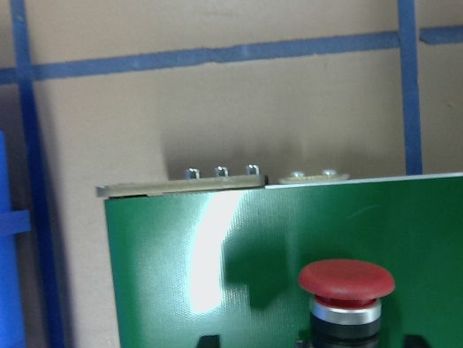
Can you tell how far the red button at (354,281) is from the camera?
175 millimetres

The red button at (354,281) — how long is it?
42 millimetres

